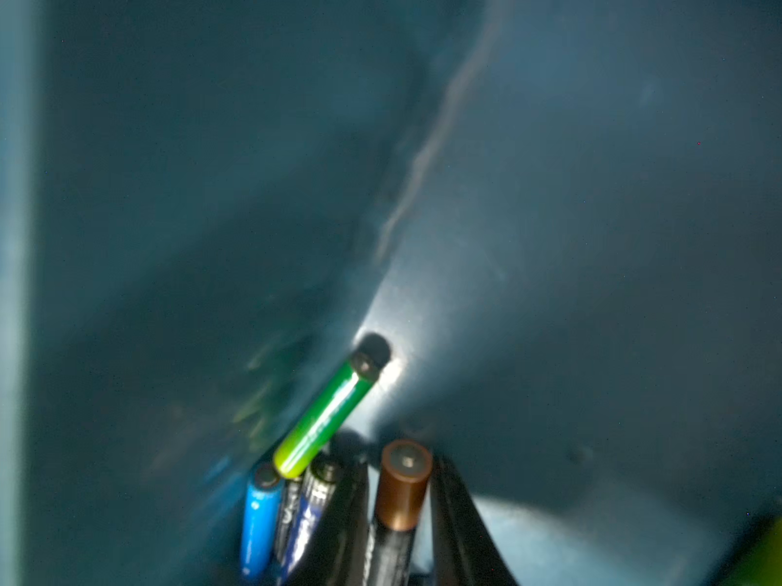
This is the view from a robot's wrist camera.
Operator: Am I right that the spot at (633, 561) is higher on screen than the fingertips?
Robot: No.
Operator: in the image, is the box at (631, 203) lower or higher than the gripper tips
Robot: The box at (631, 203) is higher in the image.
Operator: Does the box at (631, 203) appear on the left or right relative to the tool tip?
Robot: Pretty sure it's right.
